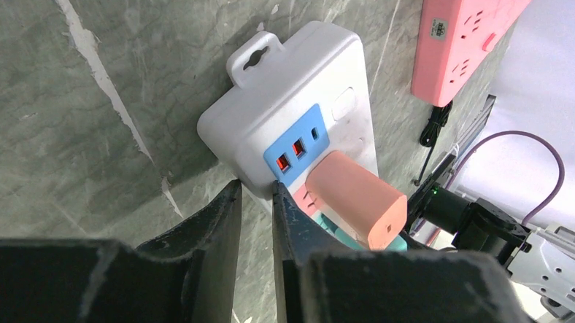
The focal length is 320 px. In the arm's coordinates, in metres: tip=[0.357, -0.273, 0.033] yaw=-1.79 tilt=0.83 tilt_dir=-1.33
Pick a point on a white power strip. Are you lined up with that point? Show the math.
White power strip: at (290, 115)
Where the gripper would land if lowered straight down: (256, 186)
Error right in the image ~ 0.010 m
Error up in the image ~ 0.037 m
Image right, in the arm's axes = (cos(yaw), sin(yaw)) = (cos(-1.79), sin(-1.79)) = (-0.217, -0.976)
Image up, in the arm's axes = (-sin(yaw), cos(yaw)) = (0.976, -0.217)
Move = error right * image right + error up * image up = 0.010 * (-0.217, -0.976) + 0.037 * (0.976, -0.217) = (0.034, -0.018) m
New position = tip + move = (0.357, -0.273) + (0.034, -0.018) = (0.391, -0.291) m
Length of the move = sqrt(0.034**2 + (-0.018)**2) = 0.038 m
Lined up (within 0.02 m)? 0.038 >= 0.02, so no
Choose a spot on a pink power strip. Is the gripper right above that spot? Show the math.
Pink power strip: at (475, 4)
Where the gripper would land if lowered straight down: (256, 186)
Error right in the image ~ 0.203 m
Error up in the image ~ 0.066 m
Image right, in the arm's axes = (cos(yaw), sin(yaw)) = (cos(-1.79), sin(-1.79)) = (-0.217, -0.976)
Image up, in the arm's axes = (-sin(yaw), cos(yaw)) = (0.976, -0.217)
Move = error right * image right + error up * image up = 0.203 * (-0.217, -0.976) + 0.066 * (0.976, -0.217) = (0.020, -0.212) m
New position = tip + move = (0.357, -0.273) + (0.020, -0.212) = (0.377, -0.485) m
Length of the move = sqrt(0.020**2 + (-0.212)**2) = 0.213 m
Lined up (within 0.02 m)? 0.213 >= 0.02, so no
